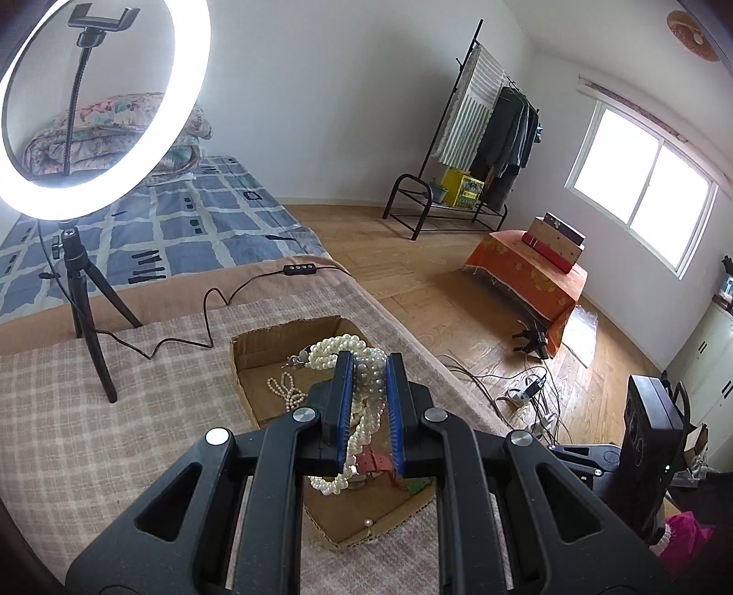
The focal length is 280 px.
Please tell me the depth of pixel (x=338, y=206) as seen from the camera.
Roughly 196 centimetres.
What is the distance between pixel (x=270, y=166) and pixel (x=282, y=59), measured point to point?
Roughly 65 centimetres.
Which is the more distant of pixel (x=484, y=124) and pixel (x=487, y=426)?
Pixel (x=484, y=124).
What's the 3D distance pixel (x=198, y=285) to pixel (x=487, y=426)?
Roughly 53 centimetres.
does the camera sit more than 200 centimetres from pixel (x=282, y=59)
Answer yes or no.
No.
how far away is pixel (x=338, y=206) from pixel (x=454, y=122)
Roughly 100 centimetres.
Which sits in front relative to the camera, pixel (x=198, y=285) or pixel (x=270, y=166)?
Pixel (x=198, y=285).
